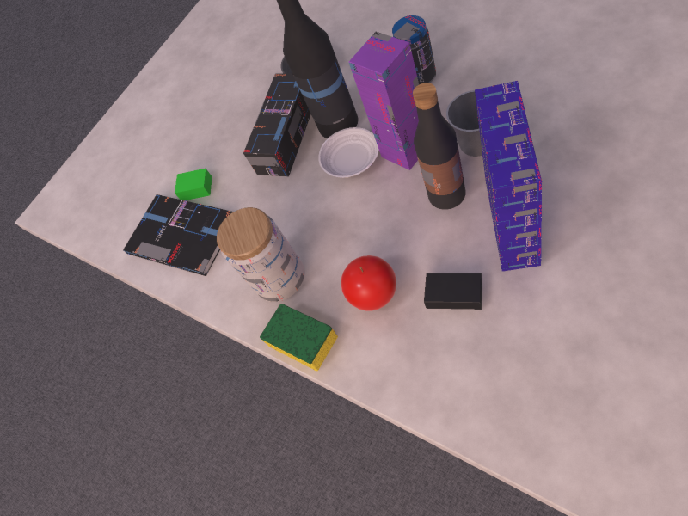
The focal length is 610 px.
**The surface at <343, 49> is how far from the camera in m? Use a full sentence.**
Looking through the camera, the surface at <343, 49> is about 1.20 meters away.

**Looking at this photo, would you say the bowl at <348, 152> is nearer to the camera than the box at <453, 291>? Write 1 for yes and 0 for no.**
0

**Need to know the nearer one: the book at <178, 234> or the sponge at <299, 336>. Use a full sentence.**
Depth-wise, of the book at <178, 234> and the sponge at <299, 336>, the nearer is the sponge.

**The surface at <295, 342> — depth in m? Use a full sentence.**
The range from the camera to the surface at <295, 342> is 0.87 meters.

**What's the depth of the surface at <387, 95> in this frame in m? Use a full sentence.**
Seen from the camera, the surface at <387, 95> lies at a depth of 0.86 meters.

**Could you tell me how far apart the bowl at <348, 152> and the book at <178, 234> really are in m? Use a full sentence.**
Going straight from the bowl at <348, 152> to the book at <178, 234> covers 0.33 meters.

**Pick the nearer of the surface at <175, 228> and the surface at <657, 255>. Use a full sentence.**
Of the surface at <175, 228> and the surface at <657, 255>, the lower depth value goes to the surface at <657, 255>.

